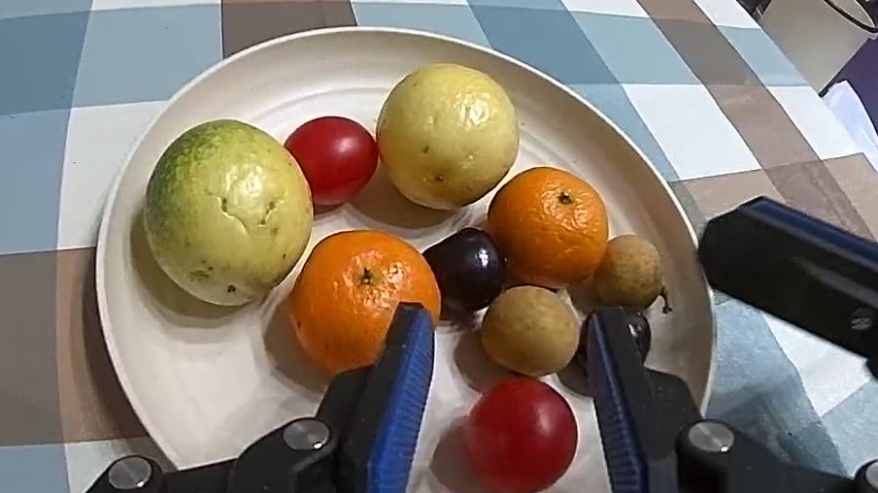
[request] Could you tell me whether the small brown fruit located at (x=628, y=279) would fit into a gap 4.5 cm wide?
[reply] yes
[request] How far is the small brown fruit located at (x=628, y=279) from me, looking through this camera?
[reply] Depth: 19.4 cm.
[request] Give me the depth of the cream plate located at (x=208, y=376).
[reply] Close to 14.5 cm.
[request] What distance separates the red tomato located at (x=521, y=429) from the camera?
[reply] Somewhere near 14.0 cm.
